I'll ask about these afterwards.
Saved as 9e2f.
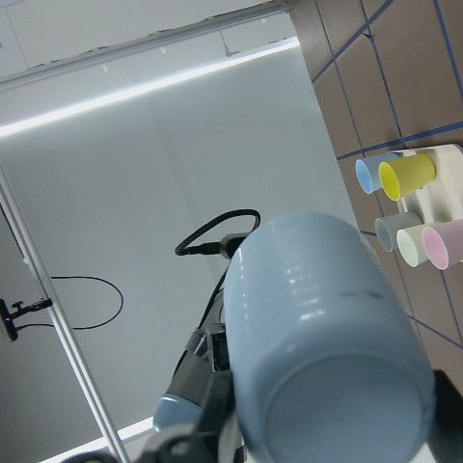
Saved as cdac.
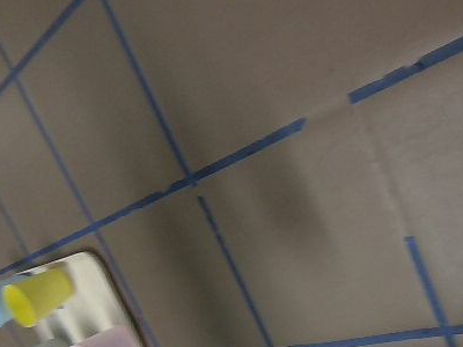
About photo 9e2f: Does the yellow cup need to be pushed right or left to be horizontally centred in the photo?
left
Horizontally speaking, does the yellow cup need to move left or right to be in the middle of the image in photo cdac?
right
